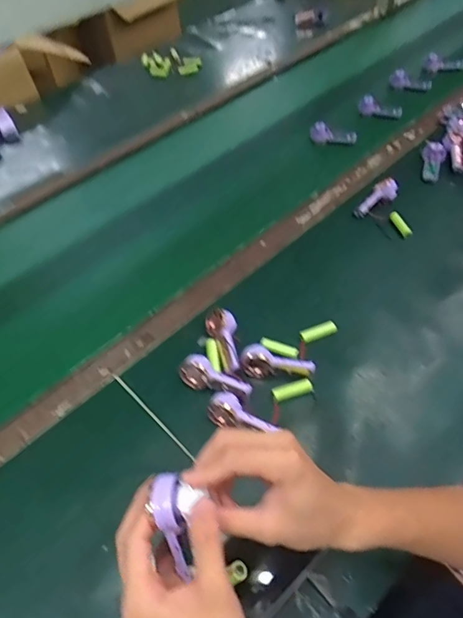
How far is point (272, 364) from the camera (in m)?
0.584
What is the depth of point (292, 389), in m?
0.581
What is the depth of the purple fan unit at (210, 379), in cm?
58.9
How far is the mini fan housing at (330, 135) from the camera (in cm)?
96.6
